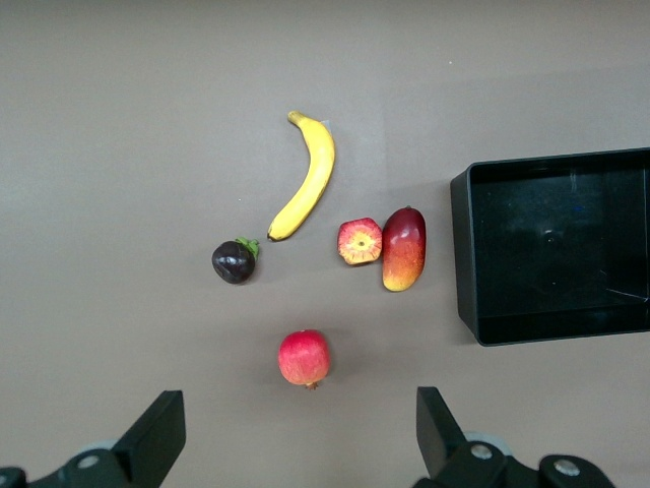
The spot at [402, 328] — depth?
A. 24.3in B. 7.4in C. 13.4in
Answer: A. 24.3in
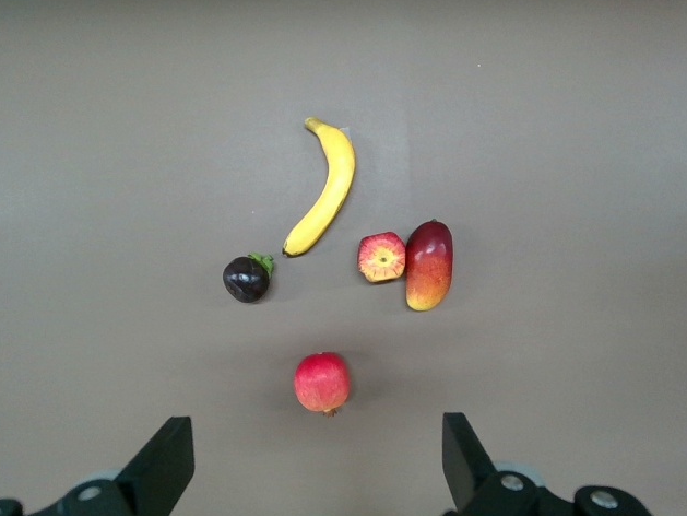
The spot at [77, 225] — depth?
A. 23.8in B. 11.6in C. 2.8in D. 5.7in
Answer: A. 23.8in
